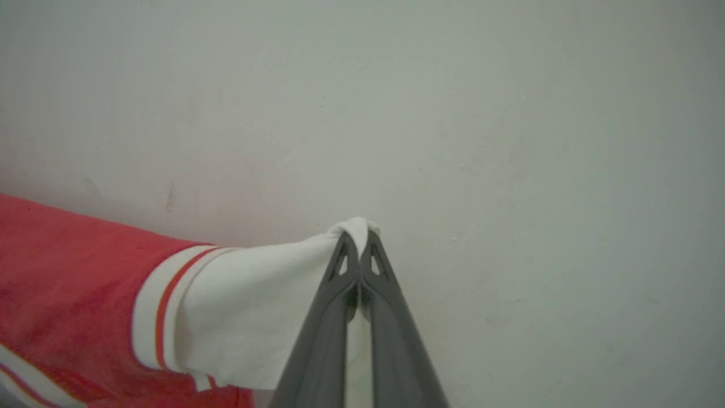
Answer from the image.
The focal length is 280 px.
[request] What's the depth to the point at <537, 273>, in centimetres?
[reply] That's 23.7cm.
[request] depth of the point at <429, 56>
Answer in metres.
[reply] Maybe 0.171m.
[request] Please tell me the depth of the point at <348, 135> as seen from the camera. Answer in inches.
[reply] That's 7.5in.
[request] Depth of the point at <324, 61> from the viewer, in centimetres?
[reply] I'd estimate 17.2cm.
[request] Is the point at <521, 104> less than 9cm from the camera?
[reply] no
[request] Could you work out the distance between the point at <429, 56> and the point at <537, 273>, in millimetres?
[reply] Straight line: 198mm.
